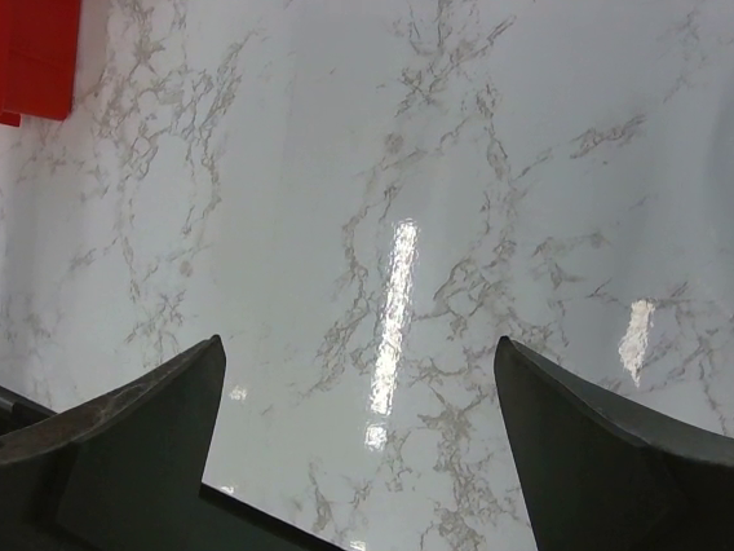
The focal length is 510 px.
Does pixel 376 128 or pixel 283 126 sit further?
pixel 283 126

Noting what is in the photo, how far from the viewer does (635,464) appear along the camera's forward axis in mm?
74

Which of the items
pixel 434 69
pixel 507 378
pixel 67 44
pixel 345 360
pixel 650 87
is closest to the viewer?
pixel 507 378

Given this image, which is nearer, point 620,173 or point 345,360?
point 620,173

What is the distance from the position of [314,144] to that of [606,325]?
8.48 inches

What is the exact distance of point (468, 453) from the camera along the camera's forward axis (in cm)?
31.1

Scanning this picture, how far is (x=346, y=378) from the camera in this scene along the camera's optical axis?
1.128 ft

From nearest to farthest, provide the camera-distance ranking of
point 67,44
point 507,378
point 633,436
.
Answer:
point 633,436
point 507,378
point 67,44

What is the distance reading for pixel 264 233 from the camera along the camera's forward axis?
36.6 cm

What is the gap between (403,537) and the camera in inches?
13.07

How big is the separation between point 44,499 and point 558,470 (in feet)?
0.298

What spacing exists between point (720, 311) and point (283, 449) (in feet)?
0.944

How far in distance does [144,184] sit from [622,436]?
41.4 centimetres

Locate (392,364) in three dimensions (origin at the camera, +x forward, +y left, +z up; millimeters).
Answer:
(330, -16, -58)

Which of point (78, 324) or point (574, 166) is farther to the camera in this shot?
point (78, 324)

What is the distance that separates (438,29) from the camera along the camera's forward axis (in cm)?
30.7

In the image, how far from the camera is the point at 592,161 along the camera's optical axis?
0.275 metres

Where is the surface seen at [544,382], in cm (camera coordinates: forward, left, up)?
(11.0, -3.9, -2.3)

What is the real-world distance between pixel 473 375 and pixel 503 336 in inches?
1.22

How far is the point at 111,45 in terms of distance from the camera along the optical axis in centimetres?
42.1

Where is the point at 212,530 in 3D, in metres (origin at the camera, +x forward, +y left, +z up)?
(0.397, 0.123, -0.204)

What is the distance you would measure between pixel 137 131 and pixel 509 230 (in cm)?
31.1

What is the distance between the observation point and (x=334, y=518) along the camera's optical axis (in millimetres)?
354
